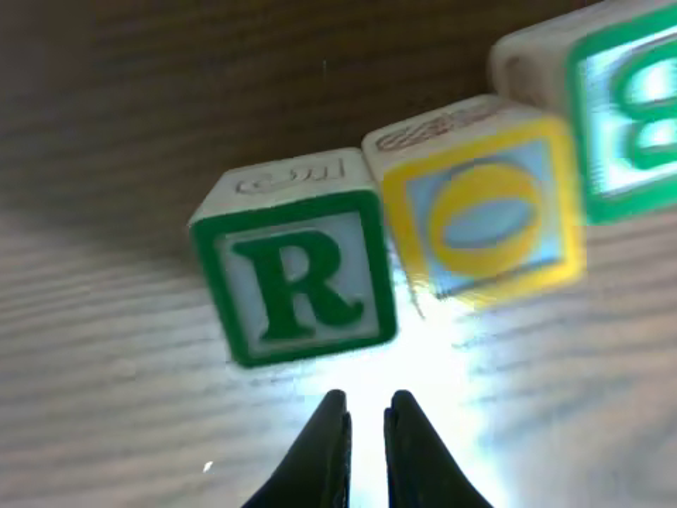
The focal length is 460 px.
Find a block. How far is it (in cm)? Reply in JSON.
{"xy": [287, 219], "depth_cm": 6.7}
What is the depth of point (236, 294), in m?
0.07
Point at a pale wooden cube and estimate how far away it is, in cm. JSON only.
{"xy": [635, 65], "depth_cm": 6.6}
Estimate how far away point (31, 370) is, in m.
0.11
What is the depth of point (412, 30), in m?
0.09
